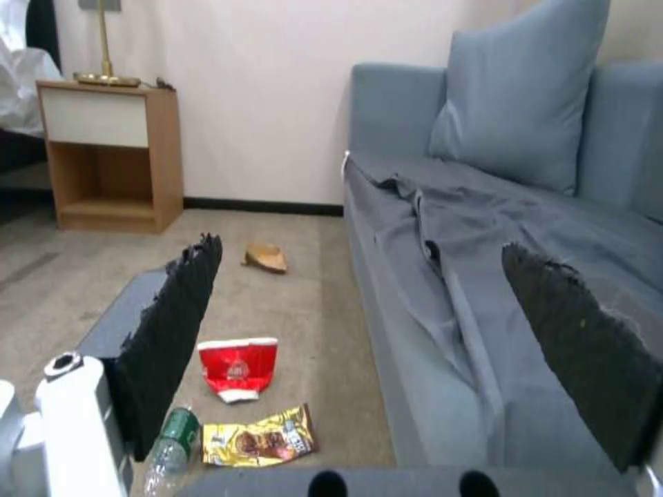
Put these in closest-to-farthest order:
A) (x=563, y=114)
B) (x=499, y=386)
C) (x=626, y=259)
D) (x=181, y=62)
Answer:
(x=499, y=386) < (x=626, y=259) < (x=563, y=114) < (x=181, y=62)

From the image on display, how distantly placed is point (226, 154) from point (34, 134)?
732 millimetres

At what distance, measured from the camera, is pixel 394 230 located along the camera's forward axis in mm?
602

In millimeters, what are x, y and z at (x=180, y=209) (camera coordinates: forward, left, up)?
(1649, 751, 142)

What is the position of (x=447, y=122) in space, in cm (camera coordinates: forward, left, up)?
(139.0, -47.3, 39.0)

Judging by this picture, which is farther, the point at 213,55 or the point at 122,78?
the point at 213,55

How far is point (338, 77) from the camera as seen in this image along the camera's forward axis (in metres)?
1.643

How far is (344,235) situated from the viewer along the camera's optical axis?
5.200 ft

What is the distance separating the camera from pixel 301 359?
86.1cm

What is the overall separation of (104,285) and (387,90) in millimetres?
1247

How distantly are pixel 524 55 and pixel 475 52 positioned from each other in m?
0.261

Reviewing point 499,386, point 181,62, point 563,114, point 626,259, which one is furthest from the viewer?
point 181,62

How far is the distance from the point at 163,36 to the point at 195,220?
0.649 meters

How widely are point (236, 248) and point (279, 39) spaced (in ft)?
2.570

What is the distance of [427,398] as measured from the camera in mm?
352

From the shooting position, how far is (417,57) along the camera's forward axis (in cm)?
164.3

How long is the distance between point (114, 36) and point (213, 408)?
4.871 ft

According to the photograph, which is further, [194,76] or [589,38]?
[194,76]

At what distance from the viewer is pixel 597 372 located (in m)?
0.082

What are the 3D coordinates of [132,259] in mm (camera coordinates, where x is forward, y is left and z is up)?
(1220, 733, -33)

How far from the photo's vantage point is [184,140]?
1654mm

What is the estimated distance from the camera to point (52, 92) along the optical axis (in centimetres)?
124.8

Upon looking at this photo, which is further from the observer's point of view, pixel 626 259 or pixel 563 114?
pixel 563 114
